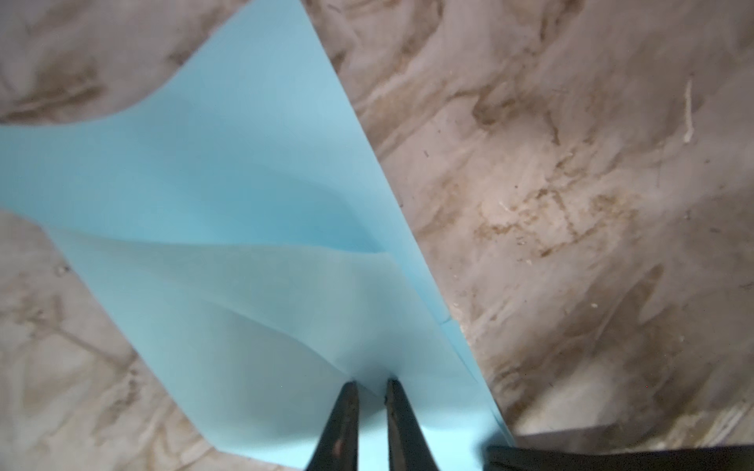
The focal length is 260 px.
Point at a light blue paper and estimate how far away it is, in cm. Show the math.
Pixel: (213, 203)
Edge pixels: (134, 346), (402, 216)
Size in the image = sqrt((402 - 134)**2 + (346 - 216)**2) = 298 px
Actual size ~ 9.9 cm
Distance = focal length * actual size / size in the image = 260 * 9.9 / 298 = 8.6 cm
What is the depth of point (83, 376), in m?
0.09
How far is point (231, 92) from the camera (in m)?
0.08
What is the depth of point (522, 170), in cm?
8.6
